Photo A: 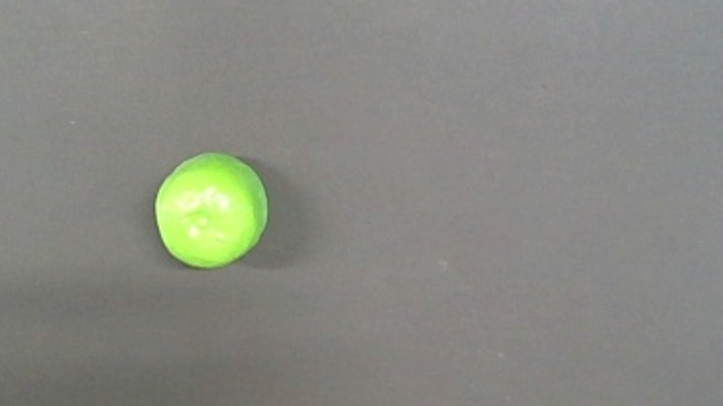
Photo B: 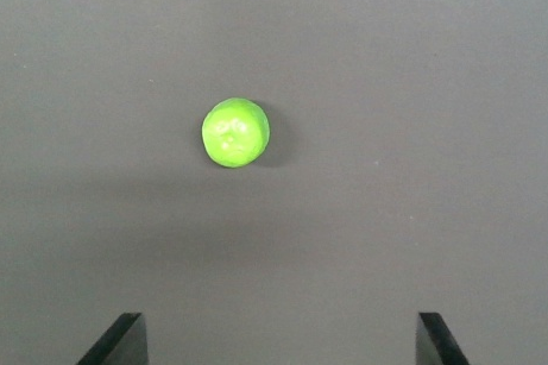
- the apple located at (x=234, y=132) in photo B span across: 8cm
